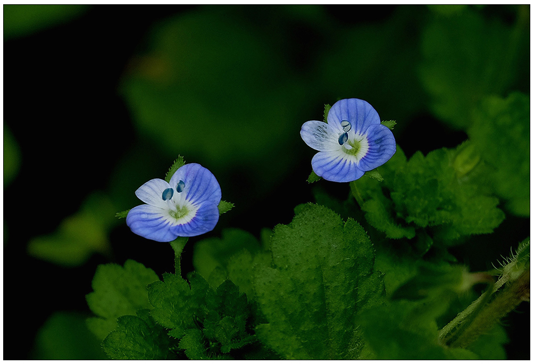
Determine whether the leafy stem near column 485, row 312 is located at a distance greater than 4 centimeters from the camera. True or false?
true
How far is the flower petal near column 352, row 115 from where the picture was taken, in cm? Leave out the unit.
8.9
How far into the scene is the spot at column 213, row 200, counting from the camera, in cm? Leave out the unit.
8.4
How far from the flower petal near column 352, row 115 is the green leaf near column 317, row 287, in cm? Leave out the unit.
2.1
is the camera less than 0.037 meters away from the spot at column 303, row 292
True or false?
false
